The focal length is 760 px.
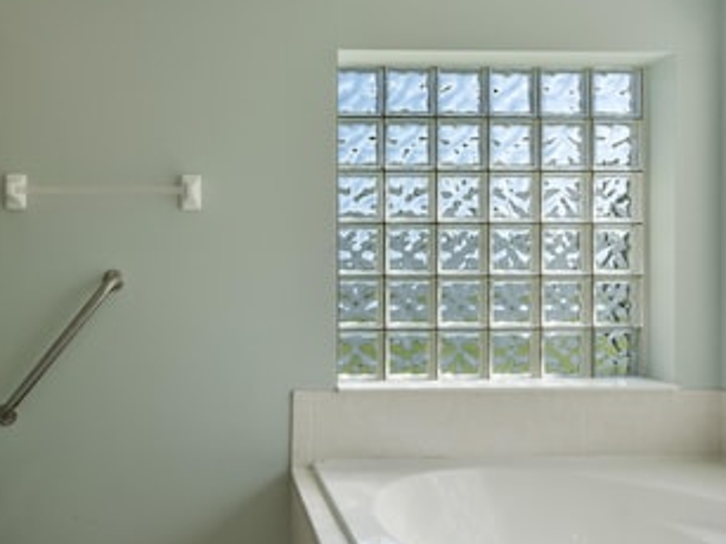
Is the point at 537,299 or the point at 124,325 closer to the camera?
the point at 124,325

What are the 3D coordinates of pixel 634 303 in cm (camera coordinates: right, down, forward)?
(94, 12, 294)

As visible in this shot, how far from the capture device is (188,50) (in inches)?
95.3

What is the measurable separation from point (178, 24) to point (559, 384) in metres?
1.76

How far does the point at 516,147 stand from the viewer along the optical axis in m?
2.86

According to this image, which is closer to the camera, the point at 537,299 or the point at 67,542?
the point at 67,542

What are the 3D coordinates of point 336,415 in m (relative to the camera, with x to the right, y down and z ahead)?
(-0.10, 0.47, 2.53)

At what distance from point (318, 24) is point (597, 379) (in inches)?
62.0

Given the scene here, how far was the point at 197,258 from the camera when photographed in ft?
7.96

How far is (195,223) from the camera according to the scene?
7.95 ft

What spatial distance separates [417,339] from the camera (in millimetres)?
2773

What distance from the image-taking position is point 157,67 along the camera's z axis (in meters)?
2.40

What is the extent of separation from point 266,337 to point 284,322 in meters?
0.08

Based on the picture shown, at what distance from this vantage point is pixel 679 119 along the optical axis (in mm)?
2792

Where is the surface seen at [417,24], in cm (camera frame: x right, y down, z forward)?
(16, -81, 259)

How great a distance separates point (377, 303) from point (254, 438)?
648 millimetres

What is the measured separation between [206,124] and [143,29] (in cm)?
37

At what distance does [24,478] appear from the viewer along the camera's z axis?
2314mm

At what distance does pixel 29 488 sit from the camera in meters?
2.32

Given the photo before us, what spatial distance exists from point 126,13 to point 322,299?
3.70 feet
